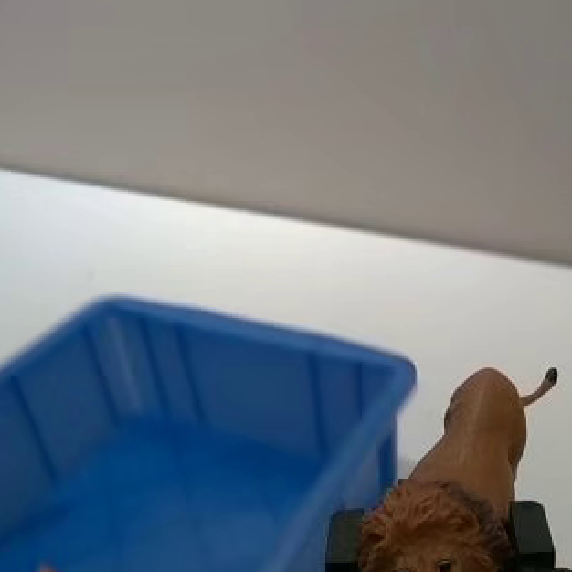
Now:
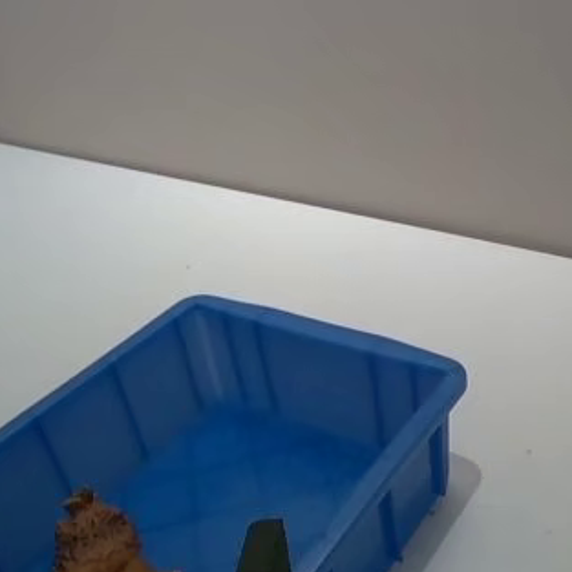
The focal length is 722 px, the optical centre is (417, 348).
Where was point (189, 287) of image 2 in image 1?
[96, 289]
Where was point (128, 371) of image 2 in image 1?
[32, 384]
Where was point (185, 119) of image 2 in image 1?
[81, 116]
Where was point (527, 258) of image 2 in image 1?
[456, 255]
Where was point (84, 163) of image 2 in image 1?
out of view
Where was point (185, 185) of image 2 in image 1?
[83, 188]
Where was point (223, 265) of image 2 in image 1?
[132, 270]
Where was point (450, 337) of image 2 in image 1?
[384, 336]
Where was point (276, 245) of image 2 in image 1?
[189, 248]
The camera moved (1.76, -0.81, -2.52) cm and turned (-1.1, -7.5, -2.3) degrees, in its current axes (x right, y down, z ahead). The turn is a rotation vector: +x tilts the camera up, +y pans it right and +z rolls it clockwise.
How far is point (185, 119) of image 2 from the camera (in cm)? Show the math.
In image 1: (81, 116)
Lens distortion: small
Corrected for the turn = (81, 116) rotated by (1.1, 7.5, 2.3) degrees = (197, 101)
Disparity in y = 101 - 119 = -18 px
Pixels from centre = 101 - 348 = -247 px
Depth = (focal length · move down - pixels from centre · move ahead) / disparity = (722 · (-0.81) - (-247) · (-2.52)) / (-18) = (-584.82 - 622.44) / (-18) = -1207.26 / (-18) = 67.1 cm
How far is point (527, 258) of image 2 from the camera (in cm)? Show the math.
In image 1: (456, 255)
Lens distortion: small
Corrected for the turn = (456, 255) rotated by (1.1, 7.5, 2.3) degrees = (556, 243)
Disparity in x = 556 - 527 = 29 px
Pixels from centre = 556 - 417 = 139 px
Depth = (focal length · move right - pixels from centre · move ahead) / disparity = (722 · 1.76 - 139 · (-2.52)) / 29 = (1270.72 - (-350.28)) / 29 = 1621 / 29 = 55.9 cm
